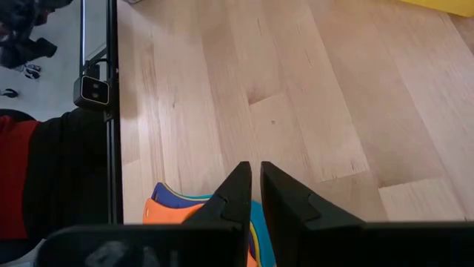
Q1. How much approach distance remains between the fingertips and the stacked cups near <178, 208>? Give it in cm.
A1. 8.1 cm

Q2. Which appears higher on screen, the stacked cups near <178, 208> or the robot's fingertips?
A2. The robot's fingertips

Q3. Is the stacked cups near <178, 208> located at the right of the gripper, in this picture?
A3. No

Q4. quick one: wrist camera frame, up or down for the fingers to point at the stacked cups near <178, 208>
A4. Down

